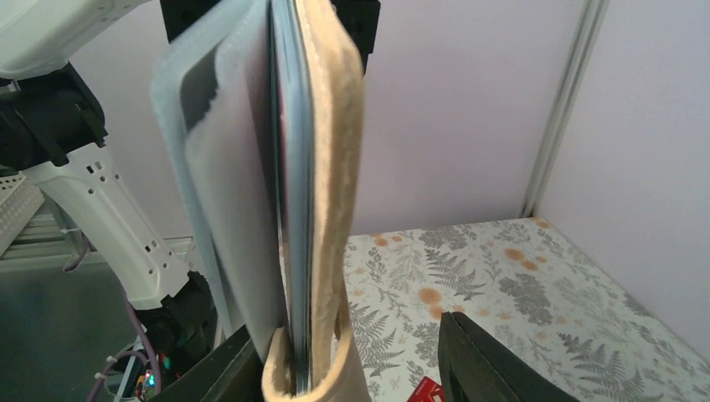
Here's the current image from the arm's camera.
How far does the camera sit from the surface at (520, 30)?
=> 0.683 metres
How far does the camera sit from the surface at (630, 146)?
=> 0.647 metres
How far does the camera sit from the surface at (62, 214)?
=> 0.677 metres
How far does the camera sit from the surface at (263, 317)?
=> 0.071 metres
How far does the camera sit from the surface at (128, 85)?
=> 0.602 metres
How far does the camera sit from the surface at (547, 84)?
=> 0.754 metres
